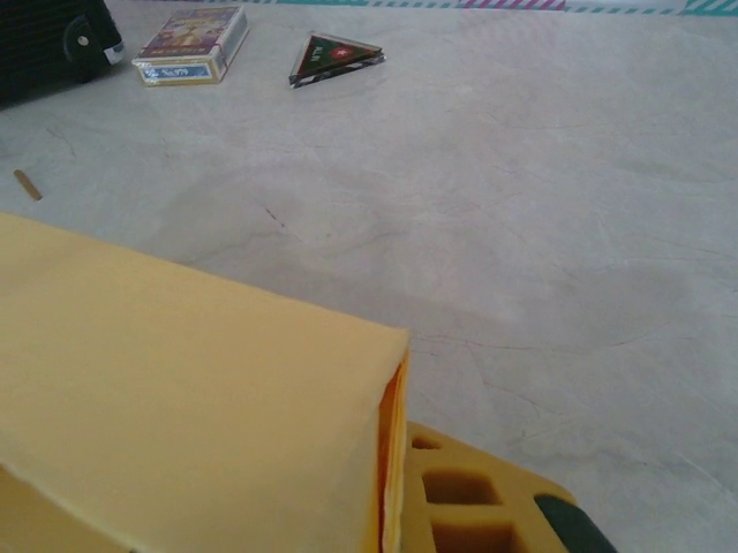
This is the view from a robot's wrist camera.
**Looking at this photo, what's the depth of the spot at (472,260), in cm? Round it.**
Approx. 20 centimeters.

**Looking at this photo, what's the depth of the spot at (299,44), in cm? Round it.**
Approx. 35 centimeters.

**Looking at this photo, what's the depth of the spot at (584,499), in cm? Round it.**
Approx. 14 centimeters.

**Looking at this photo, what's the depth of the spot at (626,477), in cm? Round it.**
Approx. 14 centimeters.

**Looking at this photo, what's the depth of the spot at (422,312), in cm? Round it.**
Approx. 19 centimeters.

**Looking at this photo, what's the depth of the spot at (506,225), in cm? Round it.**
Approx. 21 centimeters.

